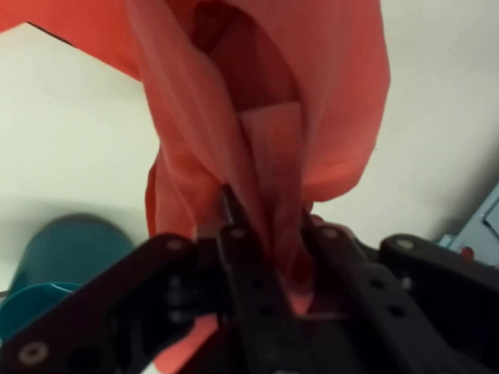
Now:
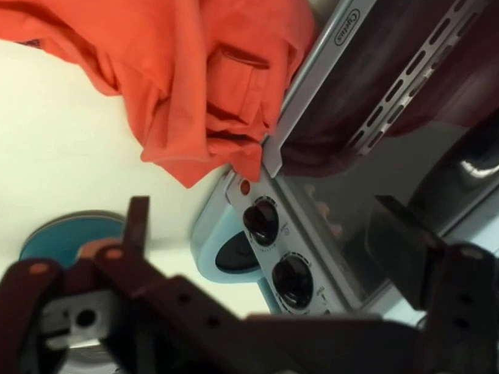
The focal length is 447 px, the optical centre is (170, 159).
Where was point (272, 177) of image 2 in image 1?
out of view
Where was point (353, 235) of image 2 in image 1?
out of view
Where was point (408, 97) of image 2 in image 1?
out of view
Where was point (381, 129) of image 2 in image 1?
out of view
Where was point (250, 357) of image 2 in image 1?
on the gripper
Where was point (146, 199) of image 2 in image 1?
moved
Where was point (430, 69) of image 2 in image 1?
out of view
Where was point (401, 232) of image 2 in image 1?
on the gripper
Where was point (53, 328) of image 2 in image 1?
on the gripper
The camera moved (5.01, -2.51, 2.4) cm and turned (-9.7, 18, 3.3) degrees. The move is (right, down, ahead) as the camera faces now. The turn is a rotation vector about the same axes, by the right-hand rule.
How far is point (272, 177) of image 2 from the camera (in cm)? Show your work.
In image 1: out of view, so can't triangulate
Depth by eye ≈ 35.7 cm
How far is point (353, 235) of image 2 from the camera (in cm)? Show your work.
In image 1: out of view, so can't triangulate
Depth by eye ≈ 31.7 cm
